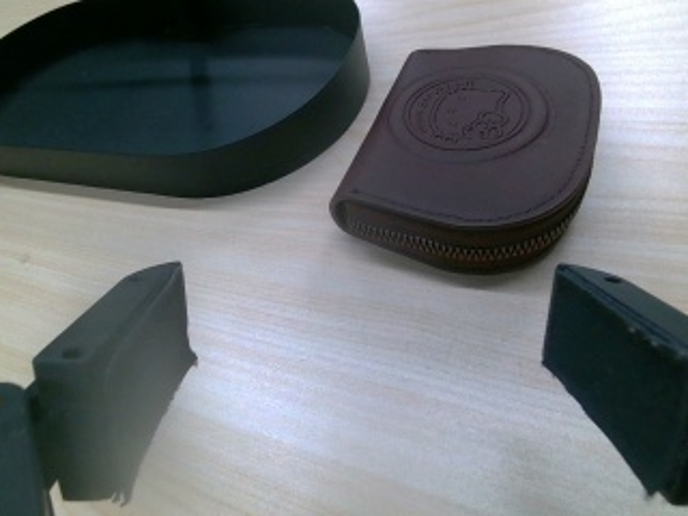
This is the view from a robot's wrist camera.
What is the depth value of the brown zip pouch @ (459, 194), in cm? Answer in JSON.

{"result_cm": 16.2}

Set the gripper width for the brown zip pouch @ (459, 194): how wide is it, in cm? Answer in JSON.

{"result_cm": 8.4}

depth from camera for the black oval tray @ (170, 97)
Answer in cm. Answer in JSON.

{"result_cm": 29.2}

